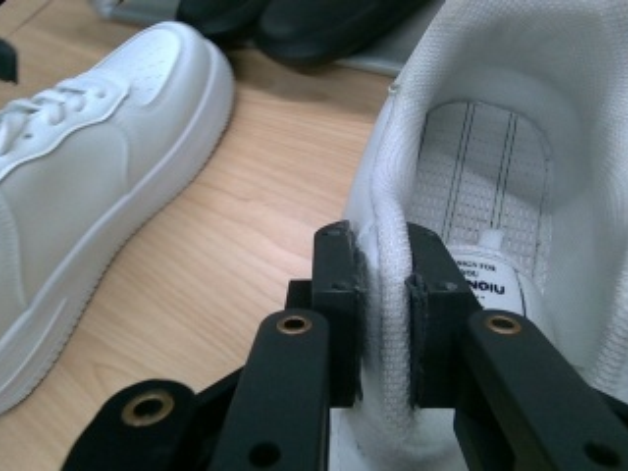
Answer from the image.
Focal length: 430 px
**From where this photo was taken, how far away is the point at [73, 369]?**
25.1 centimeters

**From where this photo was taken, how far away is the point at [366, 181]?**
11.4 centimeters

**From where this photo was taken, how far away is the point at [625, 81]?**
10.5 centimeters

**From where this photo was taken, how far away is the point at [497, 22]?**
11.4 centimeters

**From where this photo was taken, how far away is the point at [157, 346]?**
24.3 centimeters

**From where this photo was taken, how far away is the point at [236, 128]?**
31.2 centimeters

